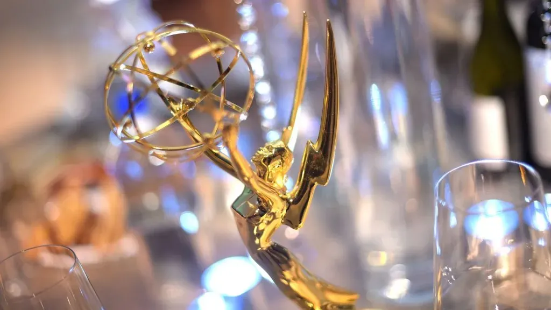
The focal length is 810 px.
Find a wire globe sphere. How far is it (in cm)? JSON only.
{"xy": [172, 98], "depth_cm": 63.3}
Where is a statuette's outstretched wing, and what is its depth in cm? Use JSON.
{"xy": [321, 148], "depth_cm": 60.1}
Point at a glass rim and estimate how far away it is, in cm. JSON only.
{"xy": [487, 161], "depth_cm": 65.6}
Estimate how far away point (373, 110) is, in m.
0.871
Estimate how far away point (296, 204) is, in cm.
61.8
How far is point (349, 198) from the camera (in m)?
0.940
